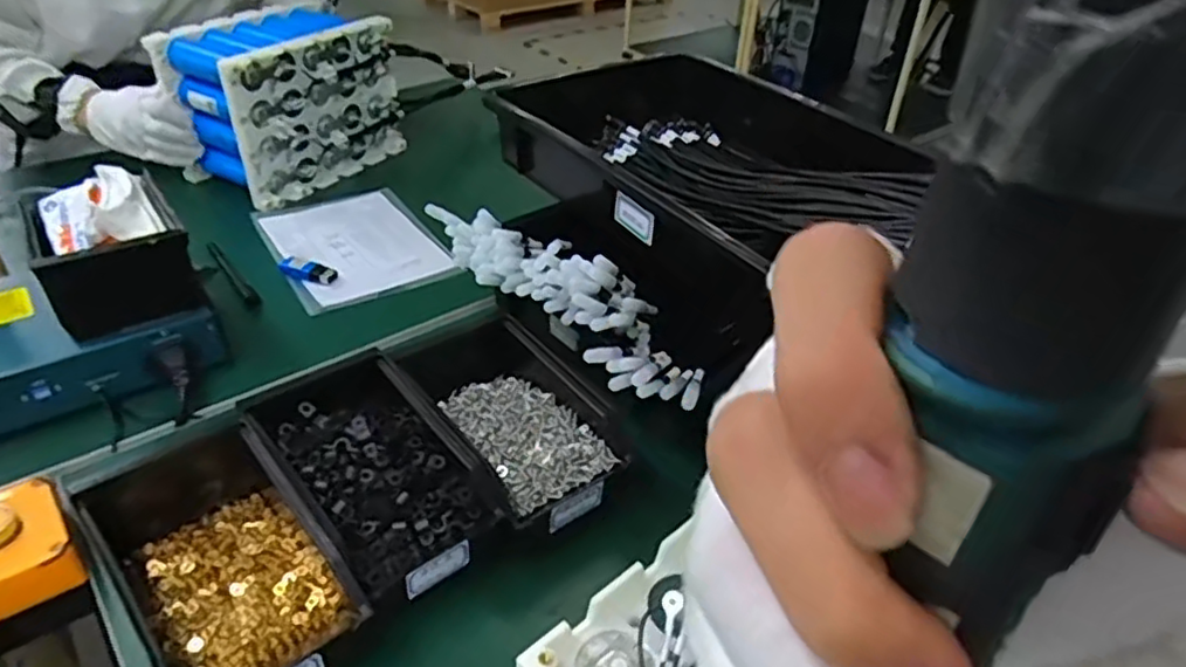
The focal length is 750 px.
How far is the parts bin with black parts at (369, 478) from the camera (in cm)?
49.8
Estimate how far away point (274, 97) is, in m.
0.864
